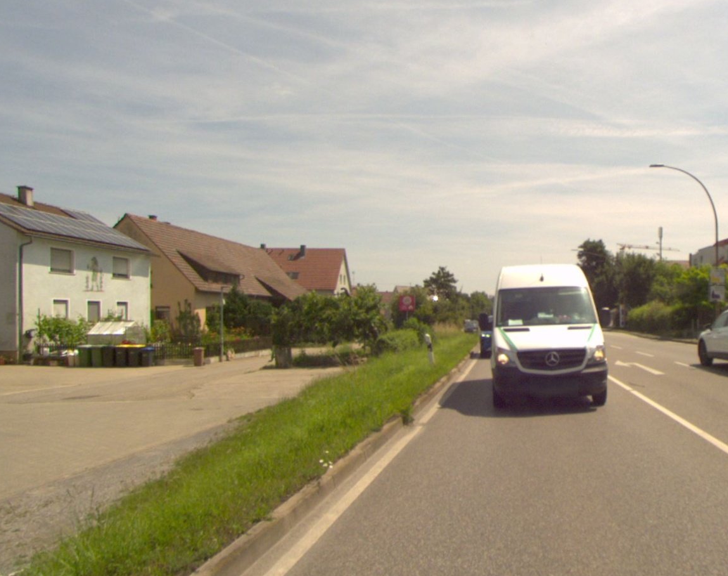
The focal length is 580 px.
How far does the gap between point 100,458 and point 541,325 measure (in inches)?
294

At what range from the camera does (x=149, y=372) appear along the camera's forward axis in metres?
30.5

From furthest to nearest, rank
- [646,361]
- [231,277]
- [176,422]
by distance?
[231,277]
[646,361]
[176,422]

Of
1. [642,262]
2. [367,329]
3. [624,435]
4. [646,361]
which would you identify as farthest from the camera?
[642,262]

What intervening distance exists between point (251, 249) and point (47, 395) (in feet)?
161

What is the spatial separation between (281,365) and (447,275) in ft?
151

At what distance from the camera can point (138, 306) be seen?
43360 mm

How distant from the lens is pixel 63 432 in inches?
536

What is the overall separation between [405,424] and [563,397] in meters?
2.50

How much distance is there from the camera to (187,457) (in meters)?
10.3

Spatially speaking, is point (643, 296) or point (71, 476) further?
point (643, 296)

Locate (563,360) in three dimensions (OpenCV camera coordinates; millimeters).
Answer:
(3211, 1138, 8658)

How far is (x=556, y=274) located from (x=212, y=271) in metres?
44.9

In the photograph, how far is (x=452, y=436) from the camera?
7.95m

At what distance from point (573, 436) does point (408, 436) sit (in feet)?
7.57

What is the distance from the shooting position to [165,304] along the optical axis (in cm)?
5080

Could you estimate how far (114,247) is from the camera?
40.4 m

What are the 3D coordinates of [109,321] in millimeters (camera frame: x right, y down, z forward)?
(-12767, 1971, 36331)

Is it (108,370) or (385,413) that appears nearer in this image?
(385,413)

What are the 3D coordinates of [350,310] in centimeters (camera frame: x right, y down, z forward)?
(-20, 112, 2902)

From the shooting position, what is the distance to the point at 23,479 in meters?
9.57

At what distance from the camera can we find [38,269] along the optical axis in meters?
35.8

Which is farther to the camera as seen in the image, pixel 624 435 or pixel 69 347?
pixel 69 347
